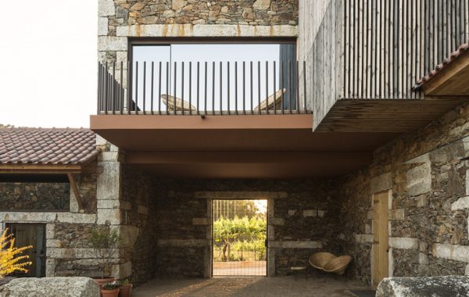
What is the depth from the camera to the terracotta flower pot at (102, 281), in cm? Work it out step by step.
Edge pixels: (93, 280), (115, 279)
True size across the view ~ 33.6 cm
Size in pixels = sqrt((115 - 93)**2 + (280 - 279)**2) = 22 px
Focal length ~ 570 px
Depth = focal length * true size / size in pixels = 570 * 33.6 / 22 = 870.5 cm
